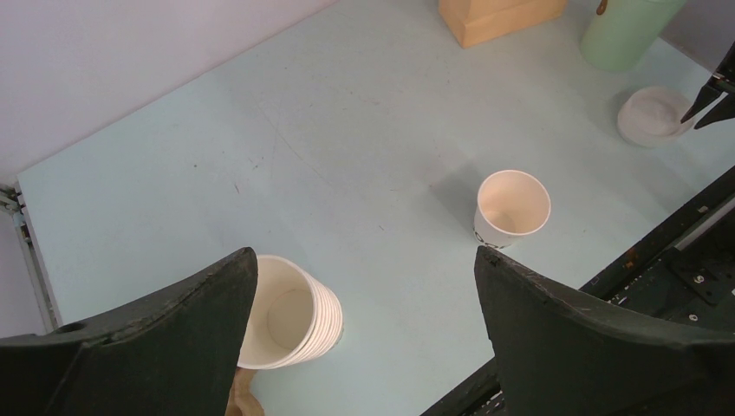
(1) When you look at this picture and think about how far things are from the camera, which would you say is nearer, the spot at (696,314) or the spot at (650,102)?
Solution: The spot at (696,314).
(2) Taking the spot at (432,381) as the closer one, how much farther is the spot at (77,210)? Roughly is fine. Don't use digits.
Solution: Fourteen centimetres.
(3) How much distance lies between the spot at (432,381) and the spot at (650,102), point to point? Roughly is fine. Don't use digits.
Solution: Fifty-four centimetres.
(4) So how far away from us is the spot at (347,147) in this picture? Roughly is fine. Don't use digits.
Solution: Sixty-three centimetres.
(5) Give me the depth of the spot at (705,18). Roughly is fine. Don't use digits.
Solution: Sixty-six centimetres.
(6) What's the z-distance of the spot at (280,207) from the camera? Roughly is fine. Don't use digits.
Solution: Sixty centimetres.
